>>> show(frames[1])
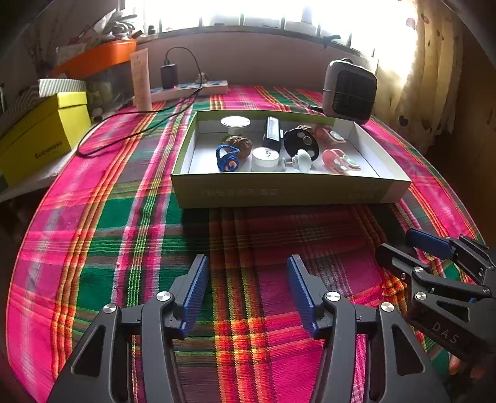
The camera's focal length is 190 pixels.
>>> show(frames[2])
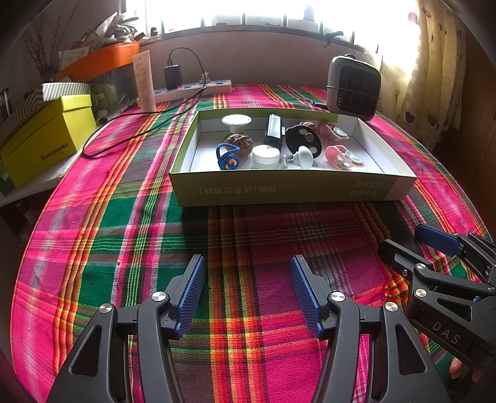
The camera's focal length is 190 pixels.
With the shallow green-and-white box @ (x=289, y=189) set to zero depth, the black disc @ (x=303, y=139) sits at 5.3 centimeters.
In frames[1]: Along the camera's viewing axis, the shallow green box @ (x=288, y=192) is 15.0 centimeters out.
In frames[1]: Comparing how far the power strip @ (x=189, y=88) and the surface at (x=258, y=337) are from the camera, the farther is the power strip @ (x=189, y=88).
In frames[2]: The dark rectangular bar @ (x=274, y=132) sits 19.4 centimeters from the camera.
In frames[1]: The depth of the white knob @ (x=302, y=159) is 17.6 centimeters.
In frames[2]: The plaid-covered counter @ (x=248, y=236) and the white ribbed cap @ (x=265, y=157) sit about 7.8 centimeters from each other.
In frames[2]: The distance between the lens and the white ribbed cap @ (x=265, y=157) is 17.4 centimeters.
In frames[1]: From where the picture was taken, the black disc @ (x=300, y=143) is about 20.2 centimeters away.
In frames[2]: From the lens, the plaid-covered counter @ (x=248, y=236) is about 14.1 centimeters away.
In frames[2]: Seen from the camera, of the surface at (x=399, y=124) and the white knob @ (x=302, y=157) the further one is the surface at (x=399, y=124).
